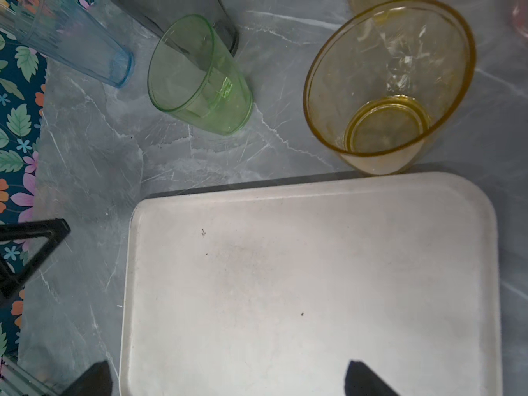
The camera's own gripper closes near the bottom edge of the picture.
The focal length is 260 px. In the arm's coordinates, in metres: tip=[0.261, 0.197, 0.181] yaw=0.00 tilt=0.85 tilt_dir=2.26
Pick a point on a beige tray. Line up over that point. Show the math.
Beige tray: at (280, 281)
Spot straight below the gripper: (336, 311)
Error right in the picture ≈ -0.050 m
Error up in the picture ≈ 0.024 m
Picture right, in the arm's axes = (cos(yaw), sin(yaw)) = (cos(0.00), sin(0.00)) = (1.000, 0.000)
Picture up, in the arm's axes = (-sin(yaw), cos(yaw)) = (0.000, 1.000)
Move = error right × picture right + error up × picture up = -0.050 × (1.000, 0.000) + 0.024 × (0.000, 1.000) = (-0.050, 0.024) m
Goal = tip + move = (0.261, 0.197) + (-0.050, 0.024) = (0.211, 0.221) m
Distance to move = √((-0.050)² + 0.024²) = 0.055 m
Lined up to begin with (within 0.02 m)? 0.055 ≥ 0.02, so no
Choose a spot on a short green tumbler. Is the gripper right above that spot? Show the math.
Short green tumbler: at (207, 96)
Spot straight below the gripper: (336, 311)
Error right in the picture ≈ -0.078 m
Error up in the picture ≈ 0.177 m
Picture right, in the arm's axes = (cos(yaw), sin(yaw)) = (cos(0.00), sin(0.00)) = (1.000, 0.000)
Picture up, in the arm's axes = (-sin(yaw), cos(yaw)) = (0.000, 1.000)
Move = error right × picture right + error up × picture up = -0.078 × (1.000, 0.000) + 0.177 × (0.000, 1.000) = (-0.078, 0.177) m
Goal = tip + move = (0.261, 0.197) + (-0.078, 0.177) = (0.183, 0.374) m
Distance to move = √((-0.078)² + 0.177²) = 0.193 m
Lined up (within 0.02 m)? 0.193 ≥ 0.02, so no
